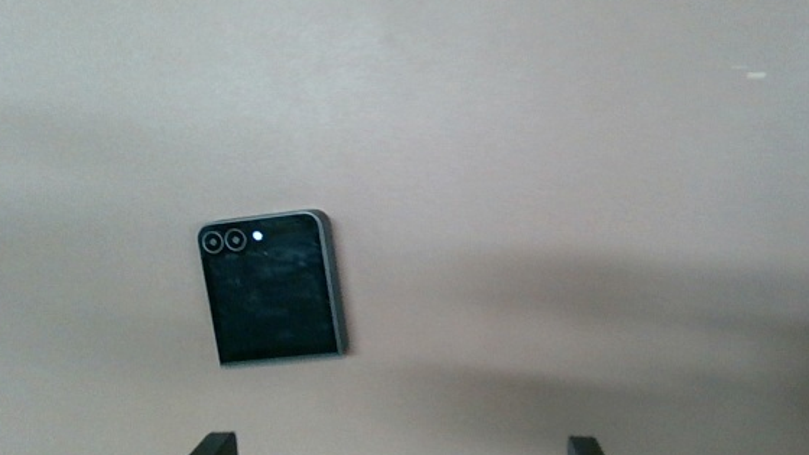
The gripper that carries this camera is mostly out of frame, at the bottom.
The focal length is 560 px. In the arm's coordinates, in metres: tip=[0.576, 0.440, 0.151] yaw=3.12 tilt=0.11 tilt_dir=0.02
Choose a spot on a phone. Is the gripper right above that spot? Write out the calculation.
Phone: at (269, 265)
Spot straight below the gripper: (451, 319)
Error right in the image ≈ -0.101 m
Error up in the image ≈ 0.032 m
Image right, in the arm's axes = (cos(yaw), sin(yaw)) = (cos(3.12), sin(3.12)) = (-1.000, 0.022)
Image up, in the arm's axes = (-sin(yaw), cos(yaw)) = (-0.022, -1.000)
Move = error right * image right + error up * image up = -0.101 * (-1.000, 0.022) + 0.032 * (-0.022, -1.000) = (0.100, -0.034) m
New position = tip + move = (0.576, 0.440) + (0.100, -0.034) = (0.676, 0.406) m
Length of the move = sqrt(0.100^2 + (-0.034)^2) = 0.106 m
Lined up (within 0.02 m)? 0.106 >= 0.02, so no
